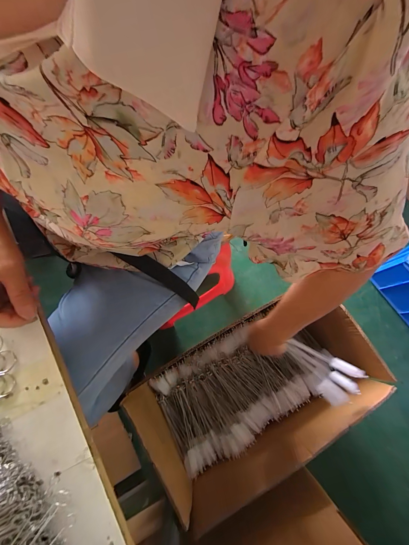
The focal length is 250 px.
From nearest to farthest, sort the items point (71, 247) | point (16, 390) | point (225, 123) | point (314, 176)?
point (225, 123) < point (314, 176) < point (16, 390) < point (71, 247)

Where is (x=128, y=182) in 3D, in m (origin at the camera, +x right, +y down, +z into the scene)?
(-0.053, -0.062, 0.170)

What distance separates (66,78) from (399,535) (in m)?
1.400

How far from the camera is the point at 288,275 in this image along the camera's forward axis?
290 mm

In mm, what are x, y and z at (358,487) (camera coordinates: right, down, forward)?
(575, 804, 920)

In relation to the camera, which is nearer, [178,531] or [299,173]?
[299,173]

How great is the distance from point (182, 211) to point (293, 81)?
0.349 feet

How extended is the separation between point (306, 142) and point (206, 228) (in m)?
0.097

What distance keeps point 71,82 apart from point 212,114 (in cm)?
7.0

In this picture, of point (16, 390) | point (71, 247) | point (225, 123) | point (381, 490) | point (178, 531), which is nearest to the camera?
point (225, 123)

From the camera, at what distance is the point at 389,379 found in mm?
533

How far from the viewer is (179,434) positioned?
666 mm

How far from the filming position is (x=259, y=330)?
18.30 inches

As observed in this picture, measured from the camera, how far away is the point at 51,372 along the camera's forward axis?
281 millimetres

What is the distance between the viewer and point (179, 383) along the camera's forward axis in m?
0.721

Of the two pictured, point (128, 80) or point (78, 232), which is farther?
point (78, 232)

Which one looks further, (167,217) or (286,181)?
(167,217)

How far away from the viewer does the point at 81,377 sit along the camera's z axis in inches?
13.12

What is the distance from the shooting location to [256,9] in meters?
0.094

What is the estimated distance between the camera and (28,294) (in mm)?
271

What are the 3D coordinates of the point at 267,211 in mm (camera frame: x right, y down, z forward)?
(51, -49, 199)

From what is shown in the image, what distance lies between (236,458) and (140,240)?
650 mm

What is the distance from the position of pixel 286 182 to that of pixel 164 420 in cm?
71.7
